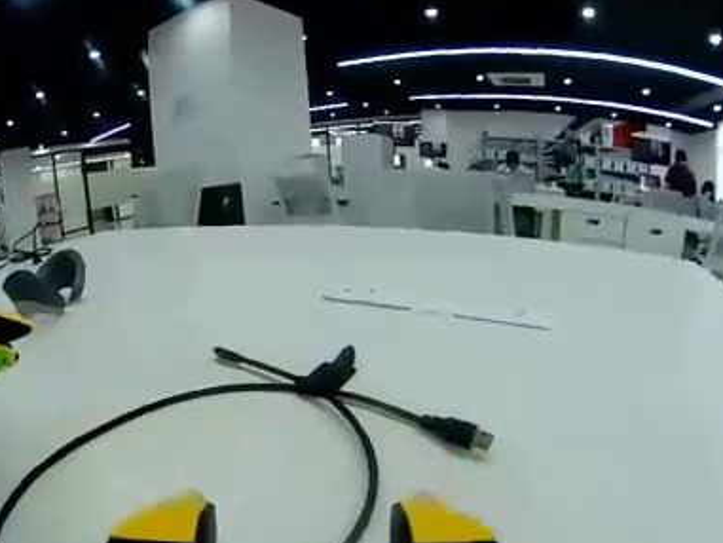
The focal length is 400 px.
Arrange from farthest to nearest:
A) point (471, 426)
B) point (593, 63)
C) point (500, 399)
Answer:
1. point (593, 63)
2. point (500, 399)
3. point (471, 426)

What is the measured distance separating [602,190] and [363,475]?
228.46 inches

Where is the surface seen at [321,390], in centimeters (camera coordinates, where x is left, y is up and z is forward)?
(3.0, -9.2, 30.1)

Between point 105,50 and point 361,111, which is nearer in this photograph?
point 105,50

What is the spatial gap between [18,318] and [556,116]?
671.8cm

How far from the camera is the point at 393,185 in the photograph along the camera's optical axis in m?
1.25

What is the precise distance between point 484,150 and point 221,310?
241.41 inches

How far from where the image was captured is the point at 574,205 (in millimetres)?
2140

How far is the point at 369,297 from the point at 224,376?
252 mm

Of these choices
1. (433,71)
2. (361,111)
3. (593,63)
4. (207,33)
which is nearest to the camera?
(207,33)

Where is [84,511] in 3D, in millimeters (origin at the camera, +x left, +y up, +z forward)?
(156, -138, 158)

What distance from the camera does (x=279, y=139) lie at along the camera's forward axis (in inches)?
129.00

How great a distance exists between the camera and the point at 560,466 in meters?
0.21

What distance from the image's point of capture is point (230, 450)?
23.2cm

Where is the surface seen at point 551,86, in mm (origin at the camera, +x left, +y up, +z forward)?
(-3108, 2969, 5384)

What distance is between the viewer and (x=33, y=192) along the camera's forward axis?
4.61 meters

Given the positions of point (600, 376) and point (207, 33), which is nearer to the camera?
point (600, 376)

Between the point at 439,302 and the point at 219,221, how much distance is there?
2.52 meters

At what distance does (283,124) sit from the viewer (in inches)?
129.84

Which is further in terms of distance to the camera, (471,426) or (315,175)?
(315,175)

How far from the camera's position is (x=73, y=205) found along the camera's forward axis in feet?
17.06

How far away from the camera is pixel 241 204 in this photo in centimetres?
289.9

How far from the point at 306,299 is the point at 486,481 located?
14.80 inches
